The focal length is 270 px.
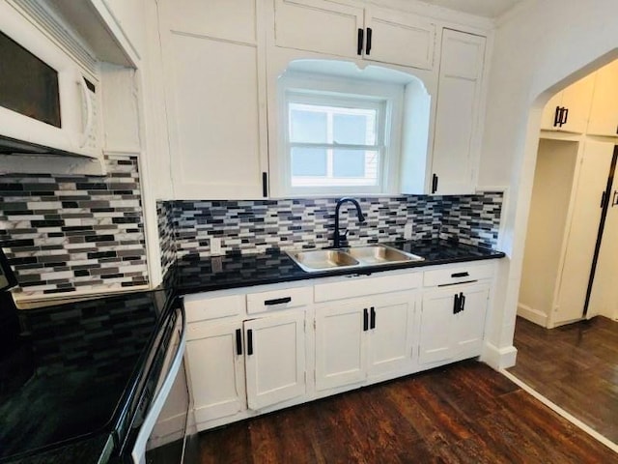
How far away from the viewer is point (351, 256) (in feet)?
6.99

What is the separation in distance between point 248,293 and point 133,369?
75 cm

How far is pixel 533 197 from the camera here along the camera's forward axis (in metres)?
2.78

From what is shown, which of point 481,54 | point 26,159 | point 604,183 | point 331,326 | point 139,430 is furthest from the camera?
point 604,183

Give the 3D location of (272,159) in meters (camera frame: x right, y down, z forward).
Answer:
(-0.22, -0.44, 1.66)

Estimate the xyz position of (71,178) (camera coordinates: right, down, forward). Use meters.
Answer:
(-1.00, -0.23, 1.15)

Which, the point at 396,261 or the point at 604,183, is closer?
the point at 396,261

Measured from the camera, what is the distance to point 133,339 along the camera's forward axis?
91 centimetres

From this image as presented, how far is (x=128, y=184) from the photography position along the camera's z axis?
1.23m

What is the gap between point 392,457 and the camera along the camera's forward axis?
1439 mm

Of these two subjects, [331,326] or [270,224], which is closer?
[331,326]

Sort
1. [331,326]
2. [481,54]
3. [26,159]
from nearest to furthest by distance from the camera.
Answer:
[26,159], [331,326], [481,54]

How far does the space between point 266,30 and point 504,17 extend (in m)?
1.72

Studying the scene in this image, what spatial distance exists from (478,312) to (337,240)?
1.22m

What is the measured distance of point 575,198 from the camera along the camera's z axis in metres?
2.51

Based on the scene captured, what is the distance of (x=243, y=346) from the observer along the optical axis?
150cm

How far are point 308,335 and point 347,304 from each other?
0.98 ft

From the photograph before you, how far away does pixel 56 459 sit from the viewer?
474mm

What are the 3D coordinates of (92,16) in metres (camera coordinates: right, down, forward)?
(-0.66, -0.65, 0.83)

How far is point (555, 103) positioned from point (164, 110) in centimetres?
287

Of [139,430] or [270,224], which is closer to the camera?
[139,430]

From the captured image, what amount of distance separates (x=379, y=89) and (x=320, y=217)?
111cm

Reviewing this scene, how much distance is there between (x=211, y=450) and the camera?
1476mm
